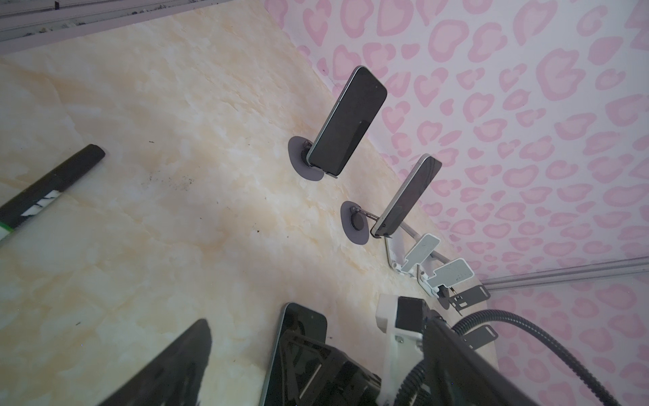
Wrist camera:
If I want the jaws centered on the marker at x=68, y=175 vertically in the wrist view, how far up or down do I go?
Moving 0.023 m up aligns it.
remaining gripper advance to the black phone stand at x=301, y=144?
Around 0.352 m forward.
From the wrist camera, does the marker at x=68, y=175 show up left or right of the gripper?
Pretty sure it's left.
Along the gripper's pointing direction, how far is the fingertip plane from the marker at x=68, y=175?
0.111 m ahead.
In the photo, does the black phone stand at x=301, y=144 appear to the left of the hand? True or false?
true
